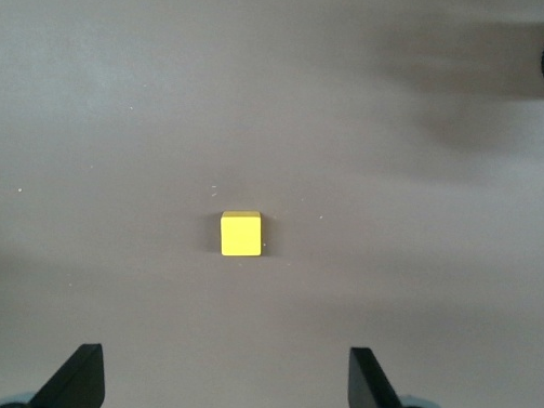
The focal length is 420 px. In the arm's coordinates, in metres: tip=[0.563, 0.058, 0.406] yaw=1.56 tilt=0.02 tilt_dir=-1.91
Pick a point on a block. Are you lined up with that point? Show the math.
Block: at (241, 238)
Where the gripper would land: (251, 221)
Gap right in the image ≈ -0.013 m
Gap up in the image ≈ -0.021 m
Image right, in the arm's axes = (cos(yaw), sin(yaw)) = (cos(1.56), sin(1.56)) = (0.011, 1.000)
Image up, in the arm's axes = (-sin(yaw), cos(yaw)) = (-1.000, 0.011)
Move = gap right * image right + gap up * image up = -0.013 * (0.011, 1.000) + (-0.021) * (-1.000, 0.011) = (0.021, -0.013) m
Target = tip + move = (0.563, 0.058) + (0.021, -0.013) = (0.584, 0.045) m
Length of the move = sqrt(0.021^2 + (-0.013)^2) = 0.025 m
Lined up (within 0.02 m)? 0.025 >= 0.02, so no
